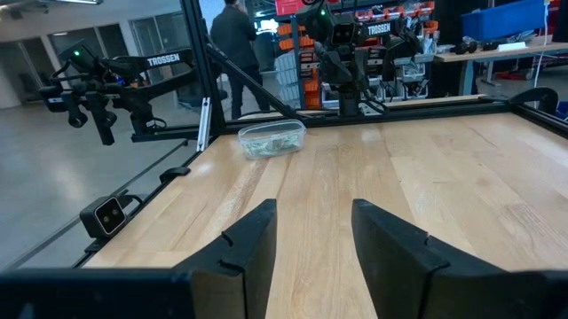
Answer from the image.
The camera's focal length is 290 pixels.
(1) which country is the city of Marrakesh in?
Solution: Morocco
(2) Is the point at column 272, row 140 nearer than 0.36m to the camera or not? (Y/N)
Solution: N
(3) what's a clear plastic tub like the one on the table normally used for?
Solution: It's normally used for holding or storing food or small items.
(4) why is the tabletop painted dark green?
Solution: It isn't dark green, it's light-coloured wood.
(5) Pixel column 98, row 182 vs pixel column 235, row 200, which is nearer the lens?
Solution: pixel column 235, row 200
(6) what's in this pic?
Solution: A wrist camera view over a light wooden tabletop with a clear plastic container on it, black robot arms mounted around a dark frame, and a person standing in the workshop behind.
